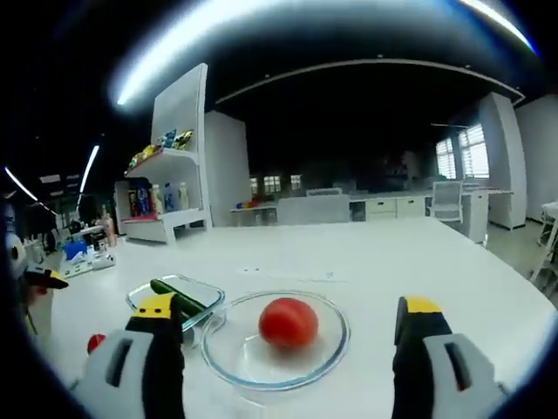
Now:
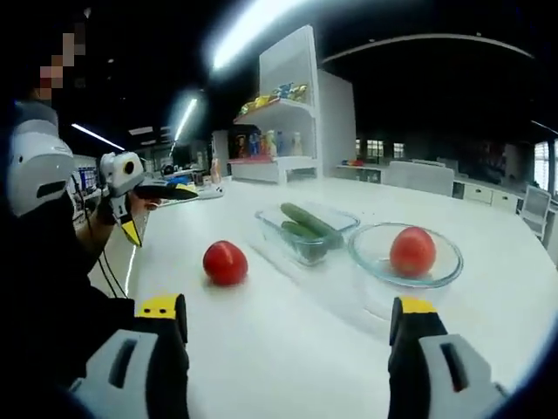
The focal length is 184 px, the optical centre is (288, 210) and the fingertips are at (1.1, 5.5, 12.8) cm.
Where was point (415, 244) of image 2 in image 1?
[285, 321]
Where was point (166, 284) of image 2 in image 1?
out of view
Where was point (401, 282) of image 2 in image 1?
[266, 385]
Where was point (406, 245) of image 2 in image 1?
[274, 324]
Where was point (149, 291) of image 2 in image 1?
out of view
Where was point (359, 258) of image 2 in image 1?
[213, 362]
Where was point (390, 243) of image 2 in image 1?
[257, 322]
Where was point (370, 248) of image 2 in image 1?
[242, 321]
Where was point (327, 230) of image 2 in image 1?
[196, 309]
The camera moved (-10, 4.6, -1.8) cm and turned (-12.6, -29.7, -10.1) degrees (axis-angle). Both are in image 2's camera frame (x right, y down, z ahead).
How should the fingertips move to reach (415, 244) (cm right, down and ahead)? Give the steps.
Match in image 1: (285, 321)
Lens distortion: too large to triangulate
Depth ≈ 20.4 cm
Right of the camera ≈ 17.2 cm
Down from the camera ≈ 4.7 cm
Offset = (right, down, depth) - fingertips = (17.2, 4.7, 20.4) - (1.1, 5.5, 12.8) = (16.1, -0.8, 7.6) cm
If I closed now, would that point be between the fingertips? no
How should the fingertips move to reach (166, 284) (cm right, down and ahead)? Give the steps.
Match in image 1: out of view, so can't triangulate
Depth ≈ 23.6 cm
Right of the camera ≈ -20.0 cm
Down from the camera ≈ 12.1 cm
Offset = (right, down, depth) - fingertips = (-20.0, 12.1, 23.6) - (1.1, 5.5, 12.8) = (-21.1, 6.6, 10.8) cm
If I closed now, would that point be between the fingertips? no
